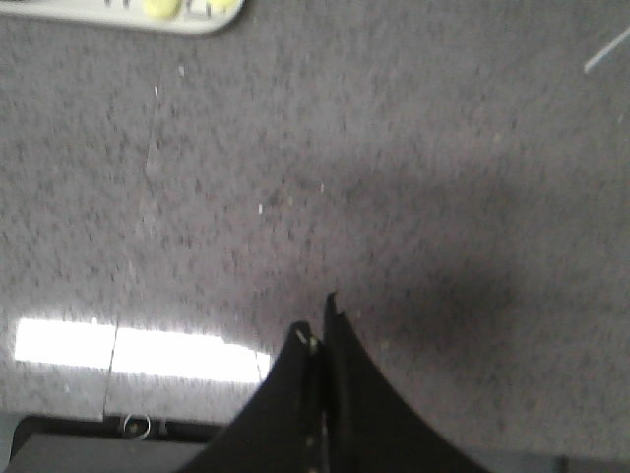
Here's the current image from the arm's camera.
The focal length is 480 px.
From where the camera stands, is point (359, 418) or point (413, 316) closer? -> point (359, 418)
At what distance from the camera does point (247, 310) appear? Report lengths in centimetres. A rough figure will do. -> 30
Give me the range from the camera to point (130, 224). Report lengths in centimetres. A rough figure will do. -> 30
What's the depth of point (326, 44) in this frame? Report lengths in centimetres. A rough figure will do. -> 32
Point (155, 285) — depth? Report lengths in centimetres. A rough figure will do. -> 30
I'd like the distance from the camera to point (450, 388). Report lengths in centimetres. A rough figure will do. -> 30
